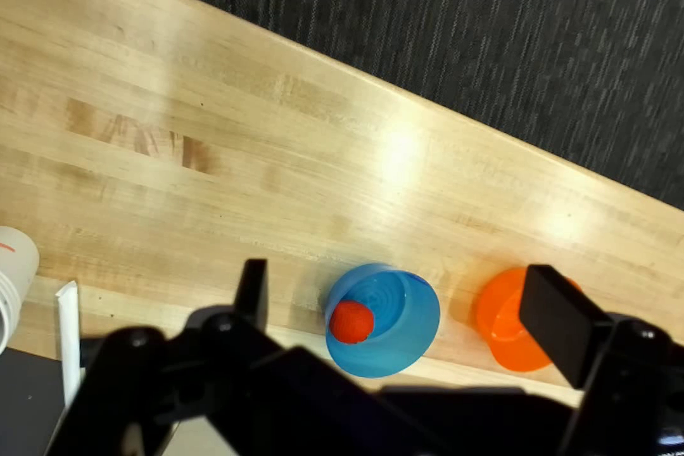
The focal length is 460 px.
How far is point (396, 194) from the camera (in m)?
0.465
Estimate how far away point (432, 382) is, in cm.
55.1
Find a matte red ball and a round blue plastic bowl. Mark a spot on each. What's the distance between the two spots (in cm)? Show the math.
Matte red ball: pixel (352, 321), depth ≈ 44.9 cm
Round blue plastic bowl: pixel (384, 361), depth ≈ 48.9 cm
Offset in the image plane ≈ 6.2 cm
Depth offset = 48.9 - 44.9 = 4.0 cm
Distance = sqrt(offset in the image plane^2 + depth offset^2) = sqrt(6.2^2 + 4.0^2) = 7.4 cm
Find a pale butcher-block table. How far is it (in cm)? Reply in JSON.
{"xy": [260, 202], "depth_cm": 43.2}
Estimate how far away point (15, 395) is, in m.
0.426
